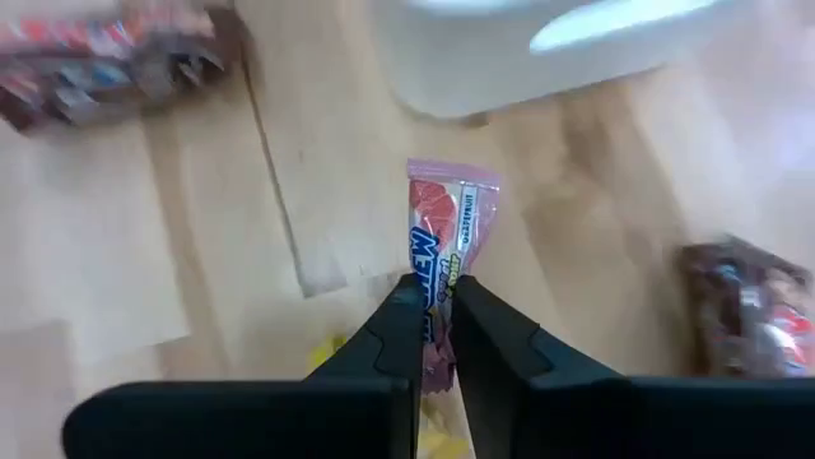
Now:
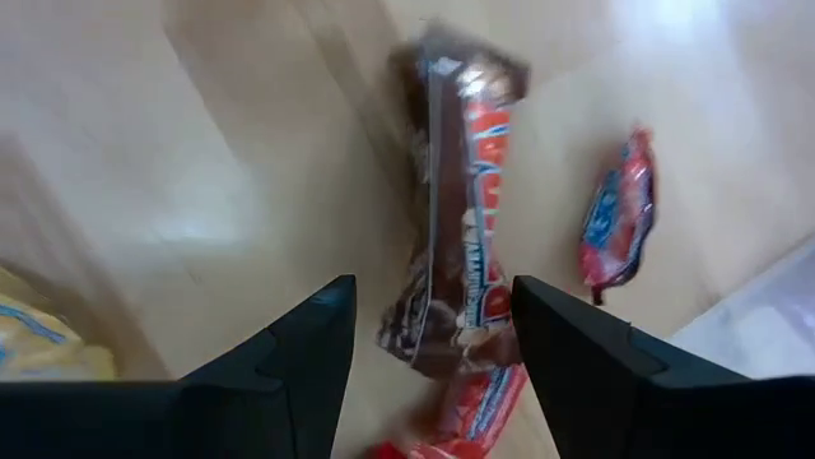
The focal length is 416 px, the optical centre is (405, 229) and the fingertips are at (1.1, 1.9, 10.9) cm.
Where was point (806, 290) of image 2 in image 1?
out of view
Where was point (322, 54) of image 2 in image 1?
[626, 241]
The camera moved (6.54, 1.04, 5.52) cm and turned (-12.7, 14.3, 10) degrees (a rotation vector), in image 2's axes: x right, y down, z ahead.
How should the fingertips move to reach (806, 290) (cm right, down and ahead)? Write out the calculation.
In image 1: out of view, so can't triangulate
Estimated depth ≈ 15.4 cm
Right of the camera ≈ 15.1 cm
Down from the camera ≈ 2.3 cm
From the fingertips = (right, down, depth) - fingertips = (15.1, 2.3, 15.4) - (1.1, 1.9, 10.9) = (14.0, 0.4, 4.5) cm
Is that point where the fingertips would close? no
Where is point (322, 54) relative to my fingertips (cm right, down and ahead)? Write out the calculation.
In image 1: (626, 241)
Lens distortion: small
Without the rotation = (626, 241) rotated by (12.7, -14.3, -10) degrees = (501, 123)
Shift in x = 501 - 322 = 179 px
Pixels from centre = 501 - 405 = 96 px
Depth = (focal length × move right - pixels from centre × move ahead) / shift = (416 × 6.54 - 96 × 5.52) / 179 = (2720.64 - 529.92) / 179 = 2190.72 / 179 = 12.2 cm
Right of the camera = (x - centre x) × depth / focal length = (322 - 405) × 12.2 / 416 = -2.4 cm
Down from the camera = (y - centre y) × depth / focal length = (54 - 229) × 12.2 / 416 = -5.1 cm
From the fingertips = (right, down, depth) - fingertips = (-2.4, -5.1, 12.2) - (1.1, 1.9, 10.9) = (-3.5, -7.0, 1.3) cm
Is that point where the fingertips would close? no
